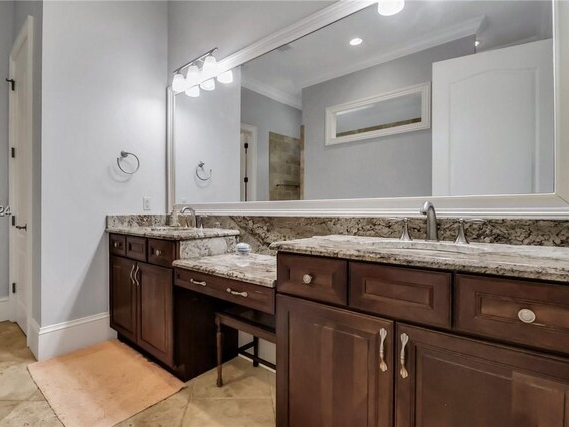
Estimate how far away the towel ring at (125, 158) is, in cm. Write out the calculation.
Opposite edges: (128, 151), (128, 175)
Physical size ≈ 20.1 cm
Apparent size = 175 - 151 = 24 px
Focal length ≈ 310 px
Depth = focal length · physical size / apparent size = 310 · 20.1 / 24 = 259.6 cm
